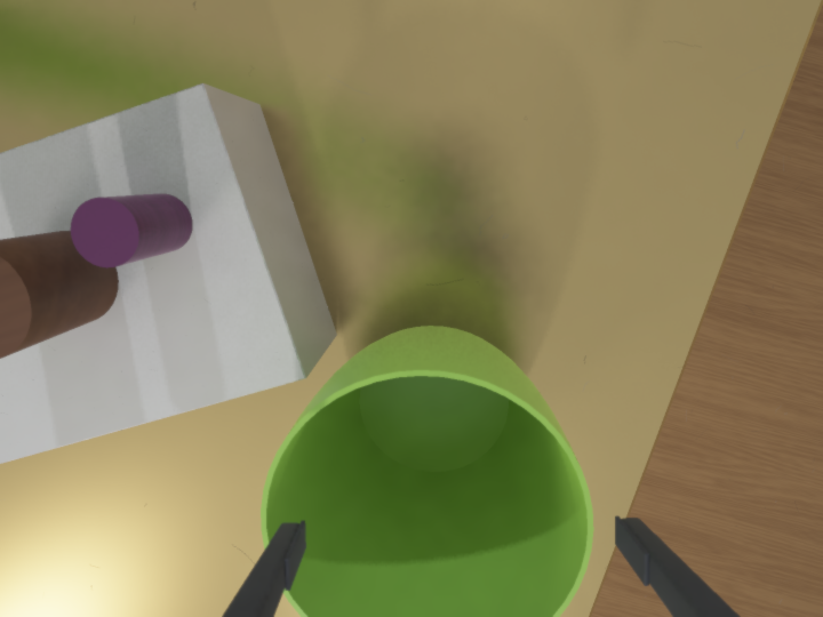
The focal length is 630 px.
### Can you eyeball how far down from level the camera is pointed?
78°

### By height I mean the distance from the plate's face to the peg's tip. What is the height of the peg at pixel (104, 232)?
38 mm

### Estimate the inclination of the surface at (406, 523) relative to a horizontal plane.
81°

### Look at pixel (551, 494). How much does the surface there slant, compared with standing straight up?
5°

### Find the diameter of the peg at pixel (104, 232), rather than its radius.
19 mm

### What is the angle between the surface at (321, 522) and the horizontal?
86°

